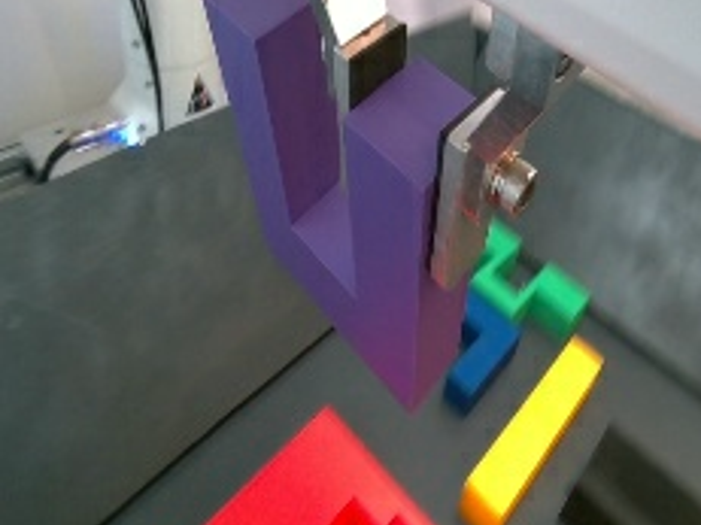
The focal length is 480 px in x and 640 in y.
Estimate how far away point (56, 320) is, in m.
0.374
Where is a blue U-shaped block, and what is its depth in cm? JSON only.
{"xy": [490, 341], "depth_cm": 51.7}
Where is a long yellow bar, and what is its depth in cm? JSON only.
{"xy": [508, 468], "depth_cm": 42.1}
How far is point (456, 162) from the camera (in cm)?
11.4
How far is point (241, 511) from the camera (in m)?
0.356
